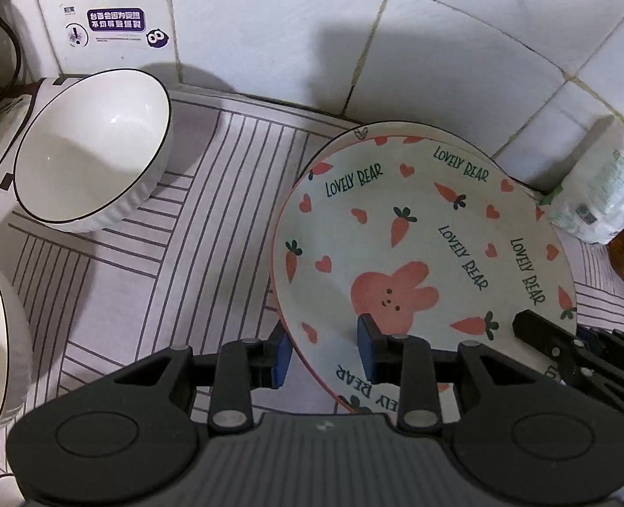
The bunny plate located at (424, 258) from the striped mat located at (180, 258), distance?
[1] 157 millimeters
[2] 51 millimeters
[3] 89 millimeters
1
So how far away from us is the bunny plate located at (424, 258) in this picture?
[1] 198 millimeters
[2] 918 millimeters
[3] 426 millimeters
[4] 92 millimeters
1
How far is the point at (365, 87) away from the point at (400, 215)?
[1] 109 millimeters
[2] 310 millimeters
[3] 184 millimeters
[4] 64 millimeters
1
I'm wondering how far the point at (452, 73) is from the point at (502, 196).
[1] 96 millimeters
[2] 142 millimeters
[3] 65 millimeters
1
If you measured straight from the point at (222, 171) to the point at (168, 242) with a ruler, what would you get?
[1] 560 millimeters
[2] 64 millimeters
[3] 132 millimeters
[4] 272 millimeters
2
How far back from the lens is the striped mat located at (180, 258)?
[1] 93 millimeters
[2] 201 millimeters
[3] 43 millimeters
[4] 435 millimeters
2
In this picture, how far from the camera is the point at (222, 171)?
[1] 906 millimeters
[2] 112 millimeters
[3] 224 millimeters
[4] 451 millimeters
3
